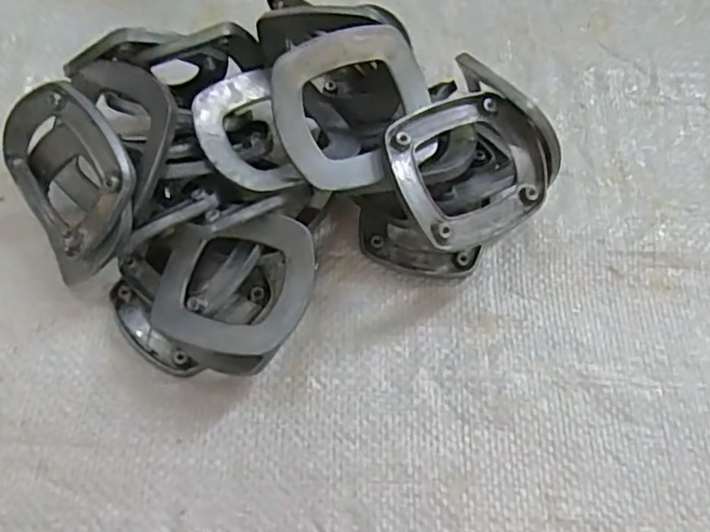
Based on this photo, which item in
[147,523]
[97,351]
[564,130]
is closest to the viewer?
[147,523]

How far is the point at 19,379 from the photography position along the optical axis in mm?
259

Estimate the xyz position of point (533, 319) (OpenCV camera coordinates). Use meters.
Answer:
(0.077, 0.023, 0.278)

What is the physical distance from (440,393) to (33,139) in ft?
0.64

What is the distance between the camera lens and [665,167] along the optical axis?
0.32 m

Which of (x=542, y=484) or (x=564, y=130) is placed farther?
(x=564, y=130)

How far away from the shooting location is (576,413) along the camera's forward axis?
262mm

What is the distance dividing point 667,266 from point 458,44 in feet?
0.51

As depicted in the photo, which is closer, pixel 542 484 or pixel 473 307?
pixel 542 484

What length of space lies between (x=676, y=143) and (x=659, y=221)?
2.01 inches

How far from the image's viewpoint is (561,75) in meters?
0.34

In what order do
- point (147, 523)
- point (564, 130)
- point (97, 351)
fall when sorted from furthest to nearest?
1. point (564, 130)
2. point (97, 351)
3. point (147, 523)

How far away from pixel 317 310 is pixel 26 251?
0.431ft

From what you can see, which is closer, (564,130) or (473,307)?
(473,307)

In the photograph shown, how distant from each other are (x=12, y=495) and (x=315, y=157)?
0.17 metres

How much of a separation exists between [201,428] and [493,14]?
265 millimetres

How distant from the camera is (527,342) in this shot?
10.76 inches

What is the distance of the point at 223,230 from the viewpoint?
24.6 cm

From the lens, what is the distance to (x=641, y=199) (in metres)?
0.30

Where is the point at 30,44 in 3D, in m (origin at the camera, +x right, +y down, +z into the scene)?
(-0.165, -0.112, 0.328)

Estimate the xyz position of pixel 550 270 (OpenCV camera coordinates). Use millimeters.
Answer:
(87, 2, 289)

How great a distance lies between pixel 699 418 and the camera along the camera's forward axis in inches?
10.31

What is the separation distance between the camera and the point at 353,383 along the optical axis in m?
0.26
